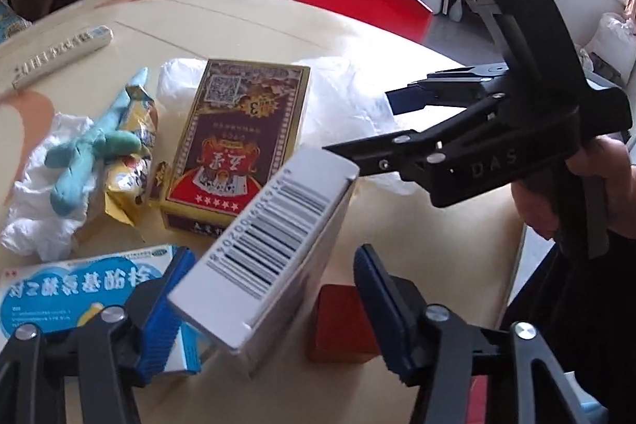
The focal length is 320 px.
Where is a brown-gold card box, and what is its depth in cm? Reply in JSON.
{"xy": [241, 146], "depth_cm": 15.7}
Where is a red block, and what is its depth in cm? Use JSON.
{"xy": [340, 328], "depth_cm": 11.2}
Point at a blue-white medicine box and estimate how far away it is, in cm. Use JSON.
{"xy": [85, 296], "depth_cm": 12.0}
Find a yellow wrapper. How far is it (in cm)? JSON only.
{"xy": [132, 177], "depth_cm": 15.9}
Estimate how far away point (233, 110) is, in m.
0.163
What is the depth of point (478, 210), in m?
0.189
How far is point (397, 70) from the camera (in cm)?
30.4
